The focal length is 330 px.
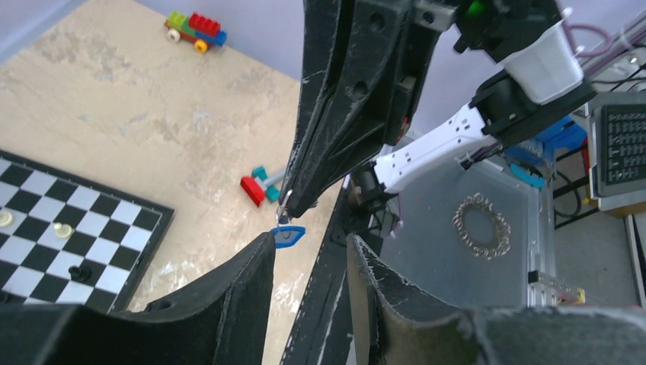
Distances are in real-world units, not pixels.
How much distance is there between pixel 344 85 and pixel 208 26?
0.708m

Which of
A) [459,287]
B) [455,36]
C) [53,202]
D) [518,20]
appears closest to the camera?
[518,20]

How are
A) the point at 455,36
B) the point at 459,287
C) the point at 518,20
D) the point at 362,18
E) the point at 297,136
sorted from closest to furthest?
the point at 362,18, the point at 297,136, the point at 518,20, the point at 455,36, the point at 459,287

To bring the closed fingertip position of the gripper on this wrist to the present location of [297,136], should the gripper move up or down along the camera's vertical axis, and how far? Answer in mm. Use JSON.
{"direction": "up", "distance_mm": 51}

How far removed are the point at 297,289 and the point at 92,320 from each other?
60.9 cm

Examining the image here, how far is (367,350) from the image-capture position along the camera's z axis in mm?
74

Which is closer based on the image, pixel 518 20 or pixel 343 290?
pixel 518 20

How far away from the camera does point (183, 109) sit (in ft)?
2.302

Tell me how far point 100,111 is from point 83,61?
13.1 centimetres

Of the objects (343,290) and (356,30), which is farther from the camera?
(343,290)

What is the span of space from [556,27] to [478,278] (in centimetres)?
58.5

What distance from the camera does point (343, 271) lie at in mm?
654

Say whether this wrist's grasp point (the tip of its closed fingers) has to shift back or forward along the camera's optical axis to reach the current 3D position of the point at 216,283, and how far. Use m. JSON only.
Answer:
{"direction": "back", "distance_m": 0.061}

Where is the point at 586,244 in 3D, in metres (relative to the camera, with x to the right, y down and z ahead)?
(1.700, 0.390, 2.132)

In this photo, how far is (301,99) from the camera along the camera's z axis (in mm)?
179

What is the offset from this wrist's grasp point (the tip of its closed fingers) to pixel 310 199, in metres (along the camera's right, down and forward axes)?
(-0.002, -0.016, 0.044)

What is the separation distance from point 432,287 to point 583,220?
7.095 ft

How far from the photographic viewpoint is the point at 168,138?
662 mm

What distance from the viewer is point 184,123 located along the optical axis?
0.689m

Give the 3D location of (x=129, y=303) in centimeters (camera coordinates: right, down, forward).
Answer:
(-31.8, 18.9, 52.0)

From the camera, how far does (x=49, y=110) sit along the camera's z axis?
2.009ft

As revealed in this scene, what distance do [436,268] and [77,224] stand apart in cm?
68.8

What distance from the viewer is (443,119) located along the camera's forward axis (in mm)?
833

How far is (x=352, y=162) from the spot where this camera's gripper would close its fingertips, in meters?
0.077

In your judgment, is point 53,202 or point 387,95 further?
point 53,202

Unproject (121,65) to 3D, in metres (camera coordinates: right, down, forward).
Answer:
(-0.446, -0.260, 0.700)

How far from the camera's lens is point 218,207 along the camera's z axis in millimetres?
635
